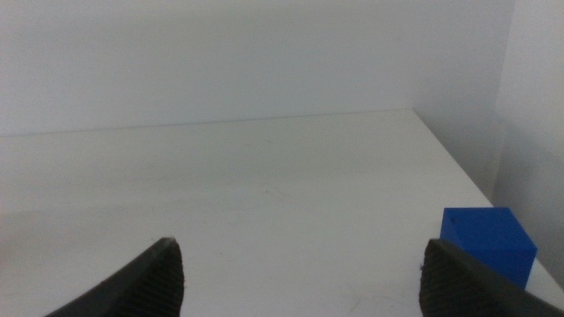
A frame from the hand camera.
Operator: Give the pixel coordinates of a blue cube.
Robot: (487, 245)
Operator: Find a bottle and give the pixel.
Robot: no bottle in view
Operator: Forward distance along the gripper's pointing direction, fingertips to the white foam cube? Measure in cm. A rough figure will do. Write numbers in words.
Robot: not in view
